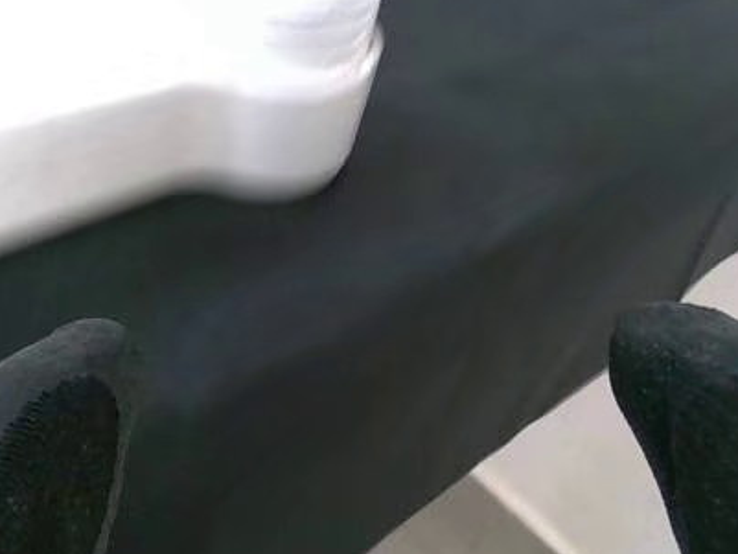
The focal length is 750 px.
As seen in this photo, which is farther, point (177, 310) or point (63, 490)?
point (177, 310)

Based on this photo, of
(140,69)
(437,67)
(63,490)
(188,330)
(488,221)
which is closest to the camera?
(63,490)

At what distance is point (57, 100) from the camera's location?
160mm

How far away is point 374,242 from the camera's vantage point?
0.200m

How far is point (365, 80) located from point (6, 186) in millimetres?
93

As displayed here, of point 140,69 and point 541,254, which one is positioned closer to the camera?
point 140,69

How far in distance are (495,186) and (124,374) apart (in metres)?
0.164

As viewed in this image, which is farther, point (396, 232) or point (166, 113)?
point (396, 232)

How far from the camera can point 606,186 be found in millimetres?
255

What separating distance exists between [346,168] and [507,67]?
0.354 feet

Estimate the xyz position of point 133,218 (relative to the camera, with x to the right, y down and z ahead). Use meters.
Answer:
(-0.060, -0.015, 0.187)

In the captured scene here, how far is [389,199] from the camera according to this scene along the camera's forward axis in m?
0.213

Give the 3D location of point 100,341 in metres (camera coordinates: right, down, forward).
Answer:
(-0.032, 0.008, 0.088)

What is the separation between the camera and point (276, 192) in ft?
0.680

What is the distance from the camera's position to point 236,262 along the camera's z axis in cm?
18.2

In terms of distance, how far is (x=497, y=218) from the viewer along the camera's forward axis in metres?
0.223

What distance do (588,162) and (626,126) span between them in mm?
37

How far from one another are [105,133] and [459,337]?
0.109 metres

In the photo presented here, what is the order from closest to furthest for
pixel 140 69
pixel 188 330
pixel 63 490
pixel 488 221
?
pixel 63 490 < pixel 188 330 < pixel 140 69 < pixel 488 221

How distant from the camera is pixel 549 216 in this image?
235 millimetres

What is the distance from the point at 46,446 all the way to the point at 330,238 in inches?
5.08

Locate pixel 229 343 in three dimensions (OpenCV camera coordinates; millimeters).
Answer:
(-31, 15, 163)

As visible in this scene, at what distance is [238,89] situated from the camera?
183 millimetres
